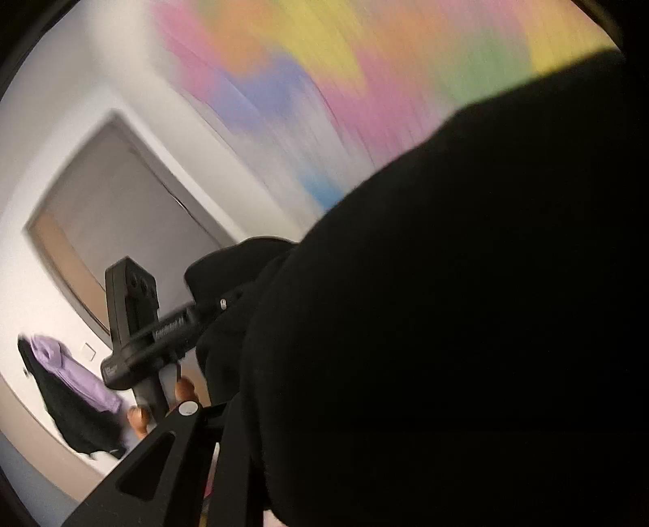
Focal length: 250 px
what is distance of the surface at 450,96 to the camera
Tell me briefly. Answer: 147 millimeters from the camera.
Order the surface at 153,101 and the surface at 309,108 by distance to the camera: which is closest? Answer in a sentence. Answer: The surface at 309,108 is closest.
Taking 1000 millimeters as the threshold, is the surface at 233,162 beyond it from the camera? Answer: Nope
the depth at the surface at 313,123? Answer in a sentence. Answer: Its depth is about 293 millimeters.
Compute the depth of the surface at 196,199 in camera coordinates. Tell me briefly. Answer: Somewhere near 1075 millimeters.
